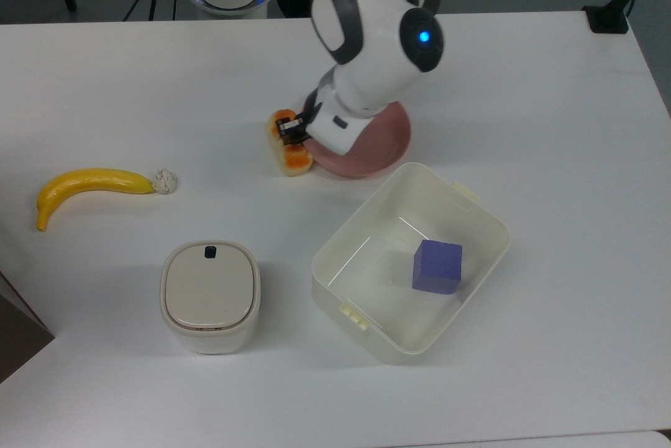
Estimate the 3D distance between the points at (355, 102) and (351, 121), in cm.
3.2
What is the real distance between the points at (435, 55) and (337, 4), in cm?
13.0
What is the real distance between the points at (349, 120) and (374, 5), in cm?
15.3
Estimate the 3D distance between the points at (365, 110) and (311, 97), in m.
0.106
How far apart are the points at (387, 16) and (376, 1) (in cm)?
2.5
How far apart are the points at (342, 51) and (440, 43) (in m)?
0.114
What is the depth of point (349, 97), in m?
0.715
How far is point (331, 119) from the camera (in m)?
0.734
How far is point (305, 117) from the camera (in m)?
0.816
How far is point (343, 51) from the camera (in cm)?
67.5
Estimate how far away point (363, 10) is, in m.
0.644
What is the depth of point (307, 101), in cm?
81.3
